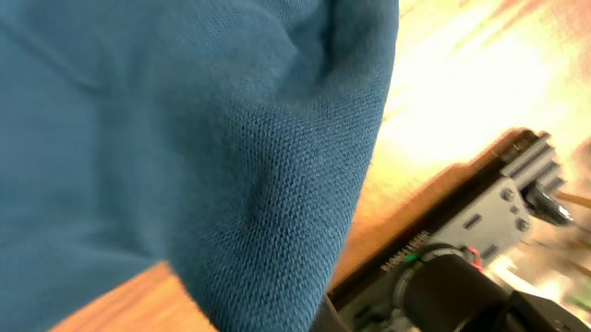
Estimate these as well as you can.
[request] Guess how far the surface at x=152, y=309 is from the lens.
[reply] roughly 21.9 centimetres
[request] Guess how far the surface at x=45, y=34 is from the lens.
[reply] roughly 15.1 centimetres
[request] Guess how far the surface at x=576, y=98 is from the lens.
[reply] roughly 25.8 centimetres
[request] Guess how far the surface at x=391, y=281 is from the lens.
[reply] roughly 23.0 centimetres
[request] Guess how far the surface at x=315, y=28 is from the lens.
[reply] roughly 18.0 centimetres
